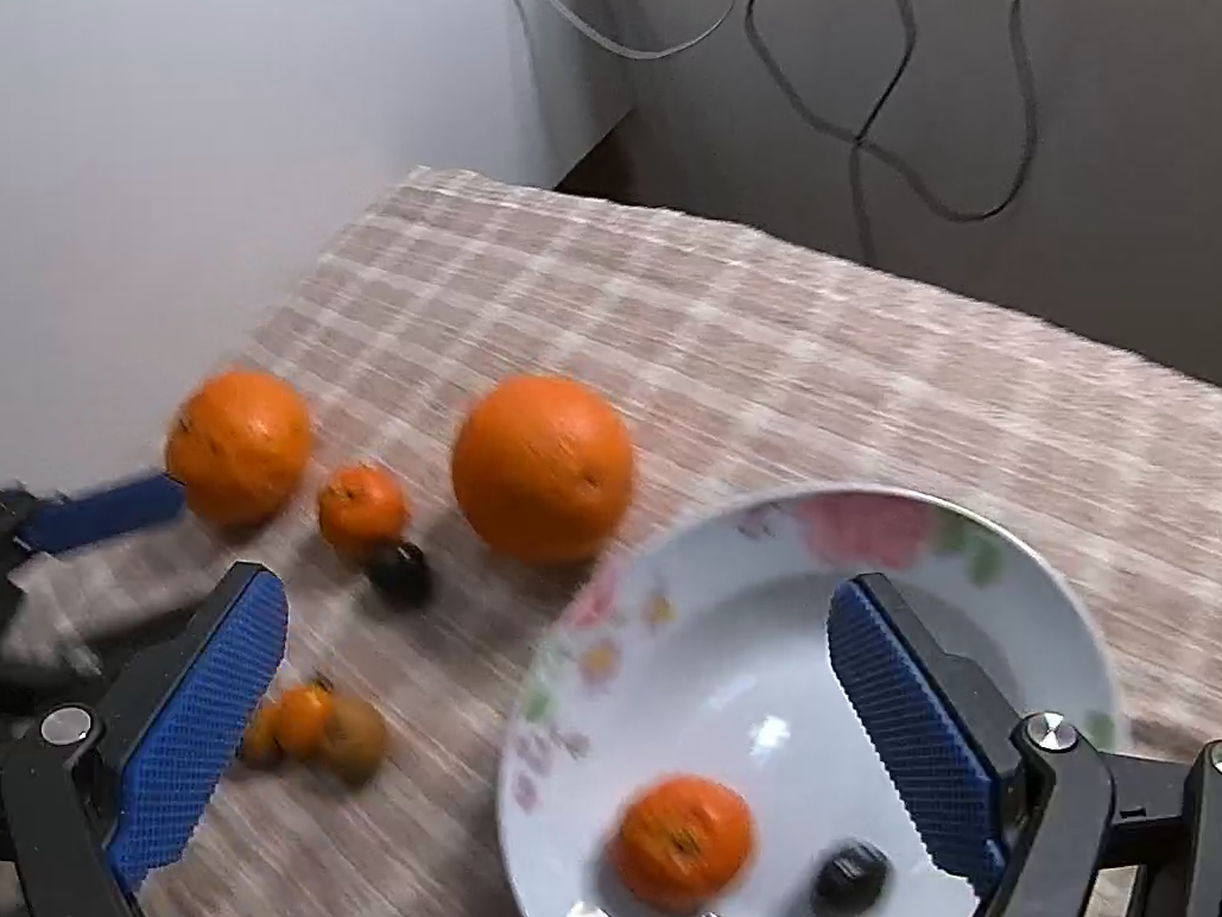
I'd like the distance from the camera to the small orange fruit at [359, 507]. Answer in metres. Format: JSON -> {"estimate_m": 0.279}
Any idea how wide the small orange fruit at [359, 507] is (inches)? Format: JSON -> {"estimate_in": 1.5}
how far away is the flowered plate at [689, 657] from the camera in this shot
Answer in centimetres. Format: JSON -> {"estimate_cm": 21.4}
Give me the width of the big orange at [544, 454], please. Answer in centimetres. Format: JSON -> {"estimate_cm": 6.2}
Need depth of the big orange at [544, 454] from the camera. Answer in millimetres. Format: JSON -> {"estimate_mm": 229}
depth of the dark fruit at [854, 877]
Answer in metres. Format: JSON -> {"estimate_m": 0.147}
